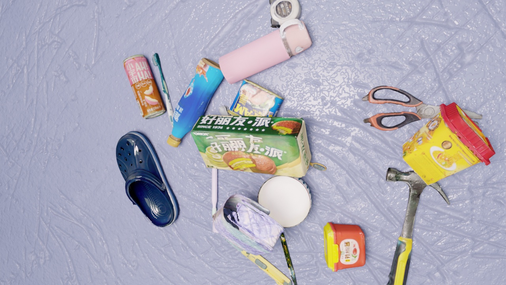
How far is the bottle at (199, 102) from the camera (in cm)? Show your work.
Opposite edges: (215, 62), (172, 146)
True size across the view: about 22.0 cm
Size in pixels = sqrt((215 - 172)^2 + (146 - 62)^2) = 94 px
Focal length: about 360 px
Depth = focal length * true size / size in pixels = 360 * 22.0 / 94 = 84.3 cm
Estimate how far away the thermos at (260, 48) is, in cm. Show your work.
Opposite edges: (222, 73), (307, 29)
True size across the view: about 20.3 cm
Size in pixels = sqrt((307 - 222)^2 + (73 - 29)^2) = 96 px
Depth = focal length * true size / size in pixels = 360 * 20.3 / 96 = 76.1 cm
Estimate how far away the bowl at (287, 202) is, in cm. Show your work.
Opposite edges: (257, 201), (311, 201)
True size across the view: about 11.8 cm
Size in pixels = 311 - 257 = 54 px
Depth = focal length * true size / size in pixels = 360 * 11.8 / 54 = 78.7 cm
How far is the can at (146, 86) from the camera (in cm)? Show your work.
Opposite edges: (132, 56), (155, 117)
True size across the view: about 15.7 cm
Size in pixels = sqrt((155 - 132)^2 + (117 - 56)^2) = 65 px
Depth = focal length * true size / size in pixels = 360 * 15.7 / 65 = 87.0 cm
